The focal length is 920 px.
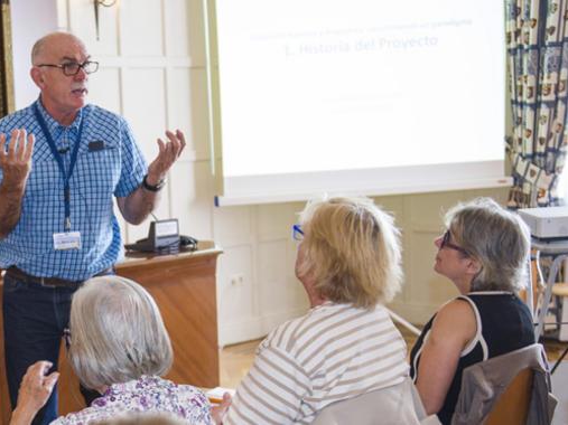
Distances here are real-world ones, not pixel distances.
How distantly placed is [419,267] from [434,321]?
3935 millimetres

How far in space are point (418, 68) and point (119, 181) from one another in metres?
3.05

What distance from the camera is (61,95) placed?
9.65ft

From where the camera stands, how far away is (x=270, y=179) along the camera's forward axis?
5582 mm

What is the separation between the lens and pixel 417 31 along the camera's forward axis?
18.8ft

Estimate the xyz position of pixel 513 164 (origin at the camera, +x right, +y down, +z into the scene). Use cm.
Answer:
(144, -30, 590)

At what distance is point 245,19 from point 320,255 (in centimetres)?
363

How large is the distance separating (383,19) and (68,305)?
11.0ft

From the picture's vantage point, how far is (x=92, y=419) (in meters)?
1.84

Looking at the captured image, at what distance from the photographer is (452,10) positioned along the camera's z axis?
5753 millimetres

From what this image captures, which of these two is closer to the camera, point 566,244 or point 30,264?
point 30,264

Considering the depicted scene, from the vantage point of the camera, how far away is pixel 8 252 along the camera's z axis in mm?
2965

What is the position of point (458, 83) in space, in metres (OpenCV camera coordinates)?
(1.09, -0.81, 5.83)

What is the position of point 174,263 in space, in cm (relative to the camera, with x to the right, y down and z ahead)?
(-49, 23, 412)

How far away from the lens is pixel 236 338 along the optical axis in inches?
234

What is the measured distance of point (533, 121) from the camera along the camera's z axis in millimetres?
5797

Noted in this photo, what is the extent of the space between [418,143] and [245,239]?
1243mm

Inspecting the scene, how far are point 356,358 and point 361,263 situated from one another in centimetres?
21

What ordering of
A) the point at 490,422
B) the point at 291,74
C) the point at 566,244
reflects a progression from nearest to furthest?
the point at 490,422 < the point at 566,244 < the point at 291,74

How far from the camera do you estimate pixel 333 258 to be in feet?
6.64

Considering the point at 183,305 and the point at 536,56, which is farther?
the point at 536,56

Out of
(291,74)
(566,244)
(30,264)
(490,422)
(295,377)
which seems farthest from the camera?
(291,74)

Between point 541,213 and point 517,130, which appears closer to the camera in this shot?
point 541,213
